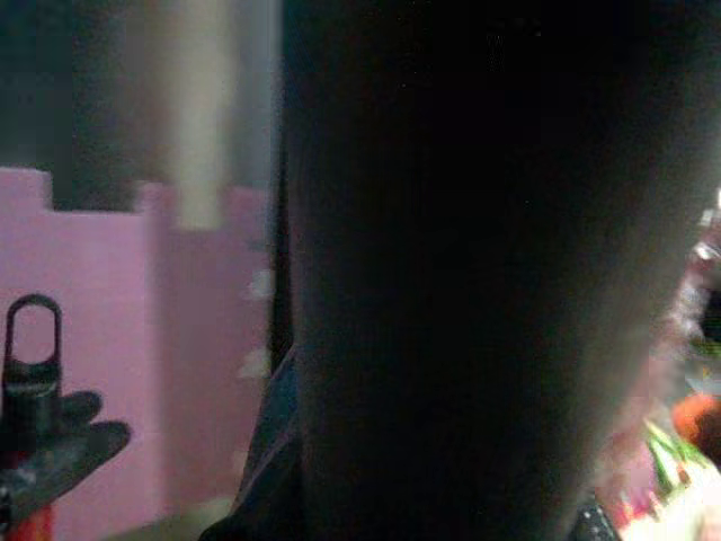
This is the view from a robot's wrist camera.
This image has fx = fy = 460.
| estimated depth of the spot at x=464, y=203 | 4.5 cm |
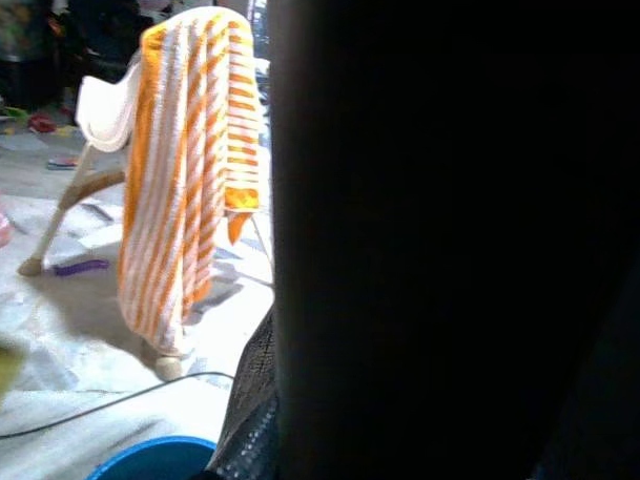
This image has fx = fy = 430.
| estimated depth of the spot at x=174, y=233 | 99.3 cm |
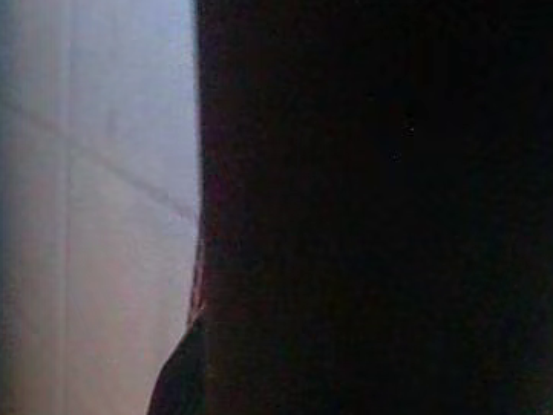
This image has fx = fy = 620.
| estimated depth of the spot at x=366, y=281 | 4.8 cm |
